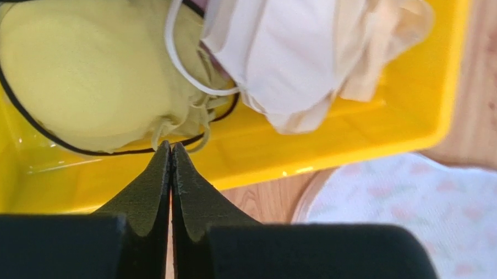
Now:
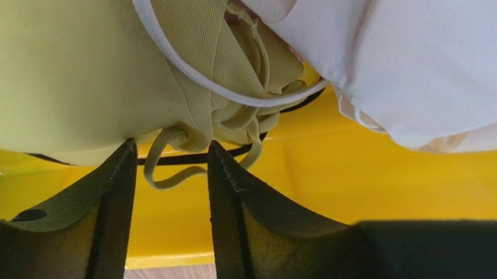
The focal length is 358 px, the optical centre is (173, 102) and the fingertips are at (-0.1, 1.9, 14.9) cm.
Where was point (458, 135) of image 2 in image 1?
[298, 116]
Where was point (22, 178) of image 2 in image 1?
[45, 174]
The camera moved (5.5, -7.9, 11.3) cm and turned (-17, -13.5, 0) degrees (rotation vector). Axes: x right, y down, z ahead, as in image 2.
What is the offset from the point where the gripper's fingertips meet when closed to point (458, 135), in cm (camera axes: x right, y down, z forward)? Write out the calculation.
Same point in image 1: (298, 116)
Lens distortion: small
Corrected for the turn = (298, 116) rotated by (17, 13.5, 0) degrees = (411, 2)
Disparity in y = 2 - 135 = -133 px
Pixels from centre = 2 - 102 = -100 px
Depth = (focal length * move down - pixels from centre * move ahead) / disparity = (358 * (-7.9) - (-100) * 11.3) / (-133) = (-2828.2 - (-1130)) / (-133) = -1698.2 / (-133) = 12.8 cm
Right of the camera = (x - centre x) * depth / focal length = (458 - 173) * 12.8 / 358 = 10.2 cm
Down from the camera = (y - centre y) * depth / focal length = (135 - 102) * 12.8 / 358 = 1.2 cm
Offset = (right, down, depth) - fingertips = (10.2, 1.2, 12.8) - (-0.1, 1.9, 14.9) = (10.3, -0.7, -2.1) cm
Between the fingers? no
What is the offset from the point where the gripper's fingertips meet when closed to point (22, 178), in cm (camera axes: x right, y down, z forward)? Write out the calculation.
Same point in image 1: (45, 174)
Lens distortion: small
Corrected for the turn = (45, 174) rotated by (17, 13.5, 0) degrees = (136, 65)
Disparity in x = 136 - 22 = 114 px
Pixels from centre = 136 - 173 = -37 px
Depth = (focal length * move right - pixels from centre * move ahead) / disparity = (358 * 5.5 - (-37) * 11.3) / 114 = (1969 - (-418.1)) / 114 = 2387.1 / 114 = 20.9 cm
Right of the camera = (x - centre x) * depth / focal length = (22 - 173) * 20.9 / 358 = -8.8 cm
Down from the camera = (y - centre y) * depth / focal length = (178 - 102) * 20.9 / 358 = 4.4 cm
Offset = (right, down, depth) - fingertips = (-8.8, 4.4, 20.9) - (-0.1, 1.9, 14.9) = (-8.7, 2.5, 6.0) cm
Between the fingers? no
